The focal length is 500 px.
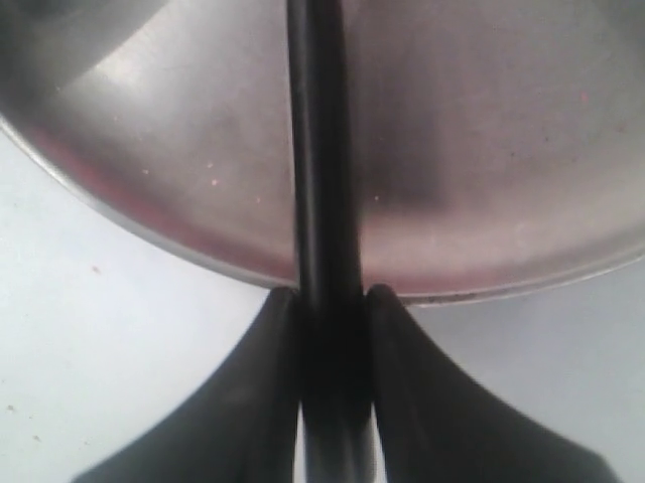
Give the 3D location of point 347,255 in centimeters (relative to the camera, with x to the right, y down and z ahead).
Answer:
(0.6, 0.8, 11.2)

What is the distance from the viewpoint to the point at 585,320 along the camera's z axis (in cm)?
13.7

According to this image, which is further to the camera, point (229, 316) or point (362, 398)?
point (229, 316)

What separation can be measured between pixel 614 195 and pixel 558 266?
2.2 centimetres

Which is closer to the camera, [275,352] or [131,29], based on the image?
[275,352]

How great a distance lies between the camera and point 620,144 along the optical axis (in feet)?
0.402

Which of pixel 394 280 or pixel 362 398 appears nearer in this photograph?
pixel 362 398

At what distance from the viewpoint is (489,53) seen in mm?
123

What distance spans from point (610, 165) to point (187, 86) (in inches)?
4.28

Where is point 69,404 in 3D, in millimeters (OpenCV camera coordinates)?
(-80, 58, 158)

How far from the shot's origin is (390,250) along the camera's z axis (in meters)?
0.133

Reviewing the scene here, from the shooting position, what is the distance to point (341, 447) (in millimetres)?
99

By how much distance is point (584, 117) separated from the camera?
0.123 meters

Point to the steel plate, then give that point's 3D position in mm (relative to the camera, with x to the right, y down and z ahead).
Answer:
[151, 151], at (-46, -18, 135)

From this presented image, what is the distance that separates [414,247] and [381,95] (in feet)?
0.134

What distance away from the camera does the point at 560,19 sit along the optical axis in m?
0.119

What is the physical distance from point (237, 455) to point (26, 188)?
0.394 ft

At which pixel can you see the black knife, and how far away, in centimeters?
(319, 181), 11.3 centimeters

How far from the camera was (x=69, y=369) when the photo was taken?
156mm
